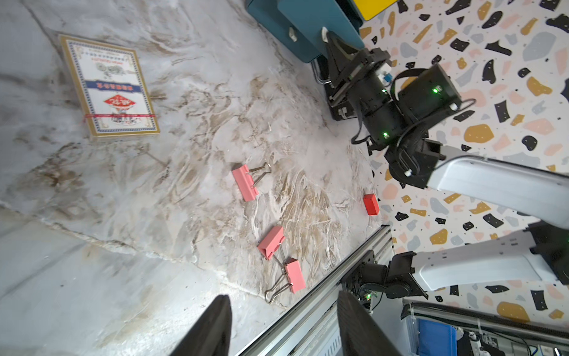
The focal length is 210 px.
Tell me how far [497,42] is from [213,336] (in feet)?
2.851

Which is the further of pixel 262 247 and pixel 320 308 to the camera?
pixel 320 308

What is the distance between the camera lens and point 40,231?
173 millimetres

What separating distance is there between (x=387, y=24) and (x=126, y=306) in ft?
3.097

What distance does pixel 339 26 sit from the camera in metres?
0.377

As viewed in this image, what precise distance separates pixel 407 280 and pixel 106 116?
1.900 ft

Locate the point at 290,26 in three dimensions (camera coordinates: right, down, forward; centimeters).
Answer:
(1.3, -28.7, 43.3)

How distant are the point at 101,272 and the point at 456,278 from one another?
561 mm

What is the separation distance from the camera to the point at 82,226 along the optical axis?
7.53 inches

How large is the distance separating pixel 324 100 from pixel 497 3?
0.506 m

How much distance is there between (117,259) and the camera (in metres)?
0.205

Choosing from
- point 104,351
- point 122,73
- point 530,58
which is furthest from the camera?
point 530,58

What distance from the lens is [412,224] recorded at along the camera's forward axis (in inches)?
29.55

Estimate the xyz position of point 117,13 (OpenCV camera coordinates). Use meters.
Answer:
(-0.191, -0.175, 0.246)

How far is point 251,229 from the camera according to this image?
32.7cm

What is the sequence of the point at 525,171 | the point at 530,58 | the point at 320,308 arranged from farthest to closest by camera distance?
the point at 530,58, the point at 320,308, the point at 525,171

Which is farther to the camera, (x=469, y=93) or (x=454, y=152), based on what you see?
(x=469, y=93)

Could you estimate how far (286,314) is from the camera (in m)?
0.351

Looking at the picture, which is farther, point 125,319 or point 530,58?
point 530,58

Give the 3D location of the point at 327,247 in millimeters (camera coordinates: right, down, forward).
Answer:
(98, 149, 470)

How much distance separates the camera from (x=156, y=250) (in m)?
0.229

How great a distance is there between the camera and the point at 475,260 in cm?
37.1

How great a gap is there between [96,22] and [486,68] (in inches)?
33.47
